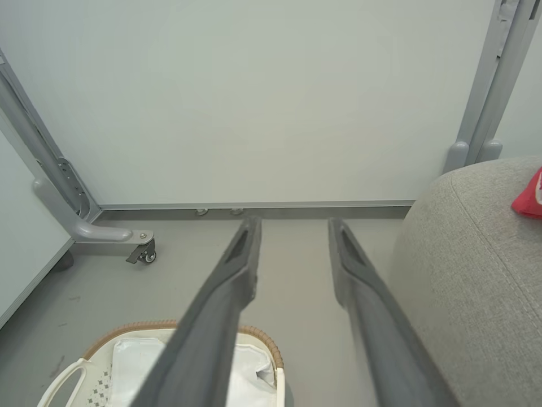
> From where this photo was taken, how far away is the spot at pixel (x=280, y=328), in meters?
Approximately 0.551 meters.
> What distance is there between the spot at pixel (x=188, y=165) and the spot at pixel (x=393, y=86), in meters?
Just about 0.500 meters.
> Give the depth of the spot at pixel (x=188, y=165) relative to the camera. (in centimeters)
Roughly 70.5 centimeters.
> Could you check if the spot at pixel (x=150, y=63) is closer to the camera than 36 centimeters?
no
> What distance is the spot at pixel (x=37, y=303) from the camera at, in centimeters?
That's 68.0 centimeters.
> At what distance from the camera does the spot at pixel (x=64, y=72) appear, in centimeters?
59.1 centimeters, roughly.
